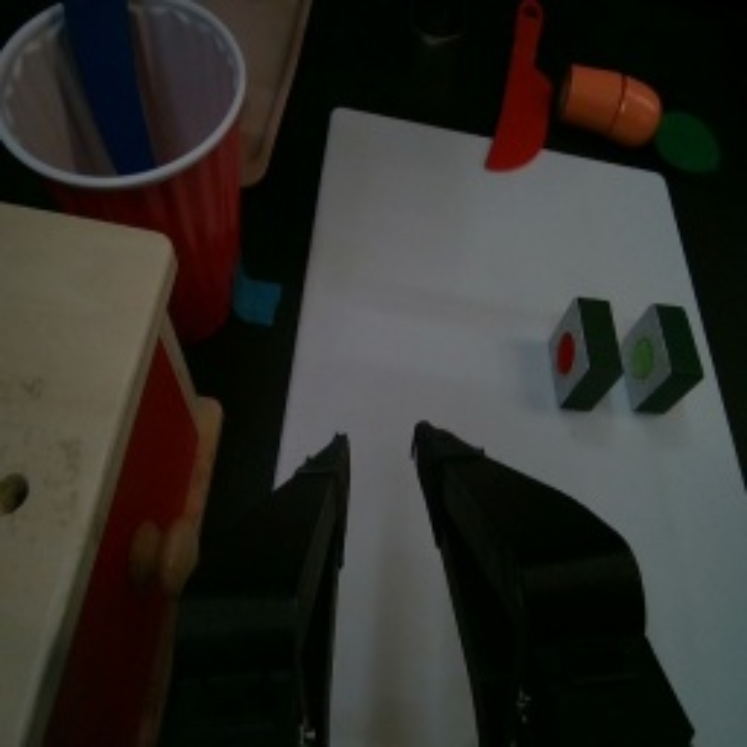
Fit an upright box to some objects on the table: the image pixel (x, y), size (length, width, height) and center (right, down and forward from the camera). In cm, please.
green round object: [643, 354], [1.6, 0.4, 2.6], [15.1, -0.2, 25.7] cm

